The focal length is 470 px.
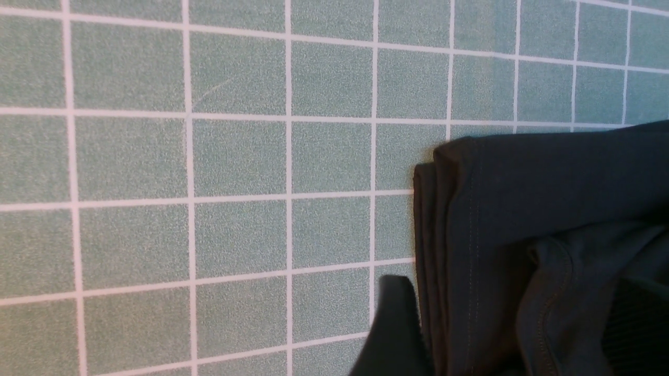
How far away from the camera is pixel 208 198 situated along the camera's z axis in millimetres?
223

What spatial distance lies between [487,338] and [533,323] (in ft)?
0.101

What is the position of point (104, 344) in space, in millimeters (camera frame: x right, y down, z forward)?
(-103, 67, 212)

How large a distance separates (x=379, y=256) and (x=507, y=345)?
4.16 inches

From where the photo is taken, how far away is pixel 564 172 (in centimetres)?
29.8

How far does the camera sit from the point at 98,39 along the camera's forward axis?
198 mm

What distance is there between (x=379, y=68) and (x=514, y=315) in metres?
0.175

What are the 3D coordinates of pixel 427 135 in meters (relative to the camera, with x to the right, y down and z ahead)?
(0.051, -0.033, 0.265)

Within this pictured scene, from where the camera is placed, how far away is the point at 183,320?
0.224 m

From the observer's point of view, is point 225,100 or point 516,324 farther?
point 516,324

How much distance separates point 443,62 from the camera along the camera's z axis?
265mm

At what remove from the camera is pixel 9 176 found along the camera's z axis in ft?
0.627

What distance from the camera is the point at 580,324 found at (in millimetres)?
308

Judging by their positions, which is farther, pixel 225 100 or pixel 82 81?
pixel 225 100

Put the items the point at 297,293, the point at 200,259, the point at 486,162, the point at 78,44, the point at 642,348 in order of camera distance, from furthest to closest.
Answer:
the point at 486,162 → the point at 297,293 → the point at 200,259 → the point at 78,44 → the point at 642,348

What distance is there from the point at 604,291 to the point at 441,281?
4.37 inches

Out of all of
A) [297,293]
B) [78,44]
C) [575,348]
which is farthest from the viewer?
[575,348]

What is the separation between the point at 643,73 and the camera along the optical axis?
329 mm

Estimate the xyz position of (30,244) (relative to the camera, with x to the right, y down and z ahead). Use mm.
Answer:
(-127, 21, 197)

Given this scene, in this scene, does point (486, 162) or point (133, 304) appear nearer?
point (133, 304)

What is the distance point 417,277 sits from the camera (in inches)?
10.71

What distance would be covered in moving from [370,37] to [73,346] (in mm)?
203

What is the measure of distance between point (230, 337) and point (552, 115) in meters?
0.234
